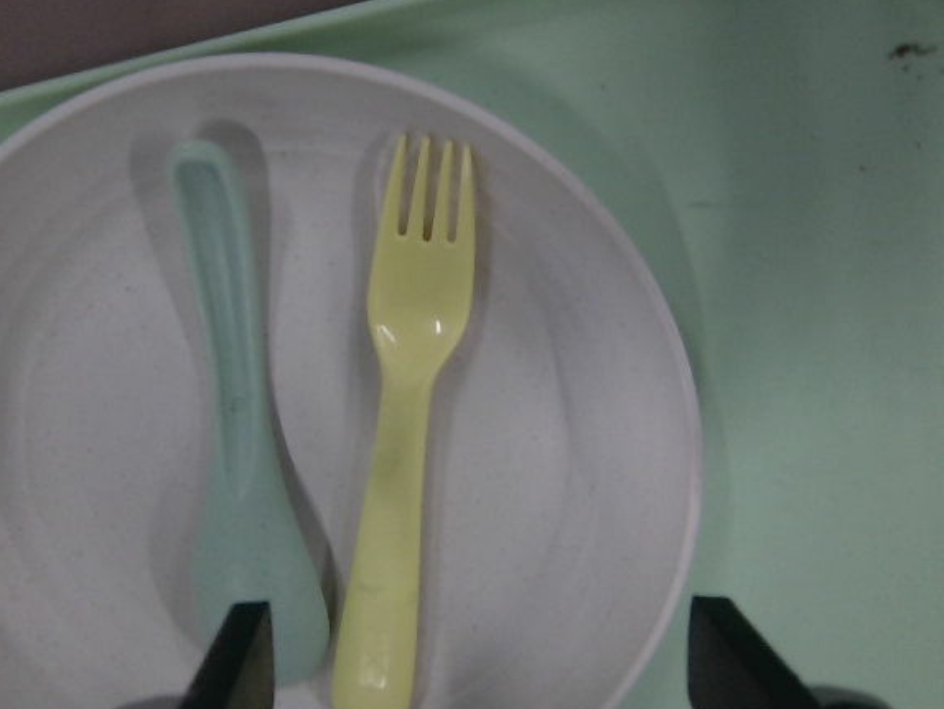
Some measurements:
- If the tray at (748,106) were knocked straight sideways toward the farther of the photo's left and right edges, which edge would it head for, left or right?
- Left
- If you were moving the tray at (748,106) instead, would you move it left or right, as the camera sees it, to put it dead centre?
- Left
